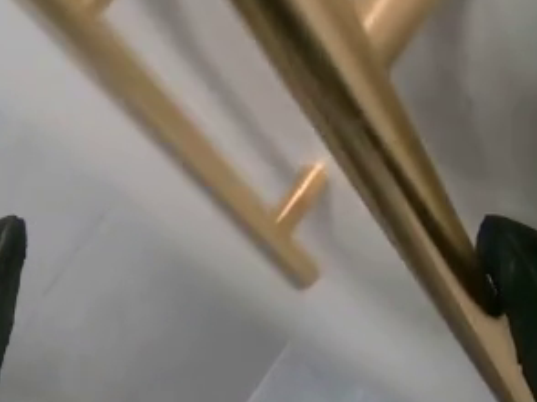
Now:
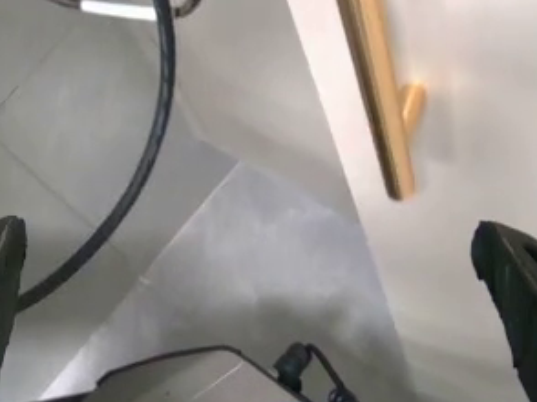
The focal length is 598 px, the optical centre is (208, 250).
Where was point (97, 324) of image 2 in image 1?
out of view
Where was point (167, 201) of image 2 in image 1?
[217, 390]
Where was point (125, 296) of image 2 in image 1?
out of view
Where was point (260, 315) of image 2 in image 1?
out of view
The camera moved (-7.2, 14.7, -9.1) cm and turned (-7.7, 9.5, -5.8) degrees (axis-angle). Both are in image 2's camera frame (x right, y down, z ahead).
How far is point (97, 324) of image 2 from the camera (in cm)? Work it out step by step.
In image 1: out of view, so can't triangulate
Depth: about 93.4 cm
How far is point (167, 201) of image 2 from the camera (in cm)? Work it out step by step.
In image 1: (217, 390)
Lens distortion: small
Corrected for the turn = (217, 390) rotated by (7.7, -9.5, 5.8) degrees = (108, 304)
Shift in y = 304 - 201 = 103 px
Pixels from centre = 304 - 250 = 54 px
Depth = (focal length * move down - pixels from centre * move ahead) / shift = (598 * 14.7 - 54 * (-9.1)) / 103 = (8790.6 - (-491.4)) / 103 = 9282 / 103 = 90.1 cm
